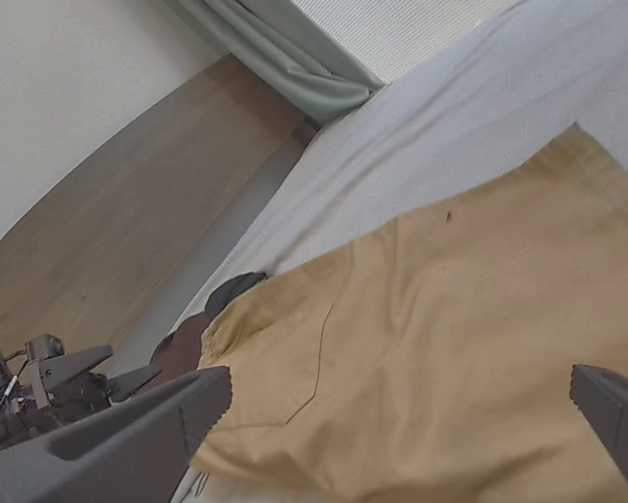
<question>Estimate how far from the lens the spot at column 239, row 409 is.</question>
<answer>Its depth is about 31.7 centimeters.</answer>
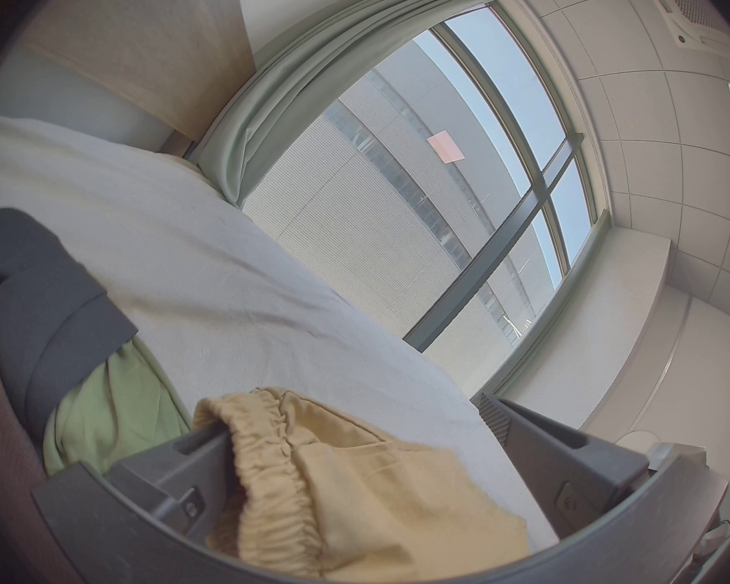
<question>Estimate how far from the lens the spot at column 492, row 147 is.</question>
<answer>Its depth is about 115.7 centimeters.</answer>
